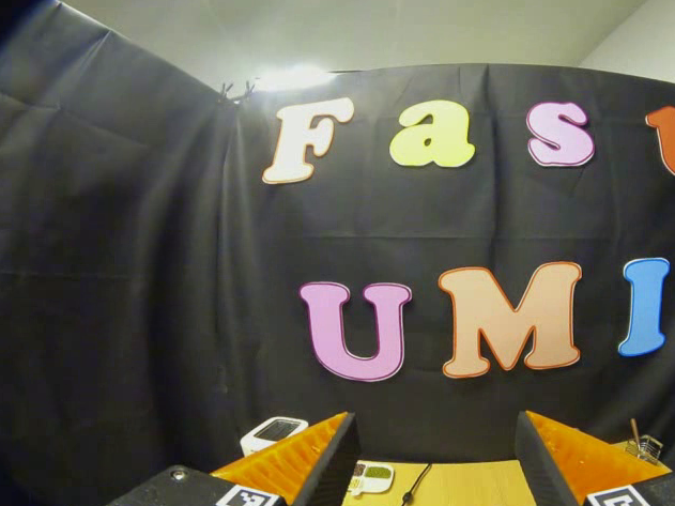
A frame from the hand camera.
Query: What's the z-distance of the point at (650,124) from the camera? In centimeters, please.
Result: 56.4 cm.
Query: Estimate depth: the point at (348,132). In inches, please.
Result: 35.2 in.
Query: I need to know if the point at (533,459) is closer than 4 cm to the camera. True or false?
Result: False.
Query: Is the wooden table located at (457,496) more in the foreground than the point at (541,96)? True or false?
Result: True.
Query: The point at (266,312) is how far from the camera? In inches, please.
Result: 37.1 in.
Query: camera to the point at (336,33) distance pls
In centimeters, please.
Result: 152.1 cm.
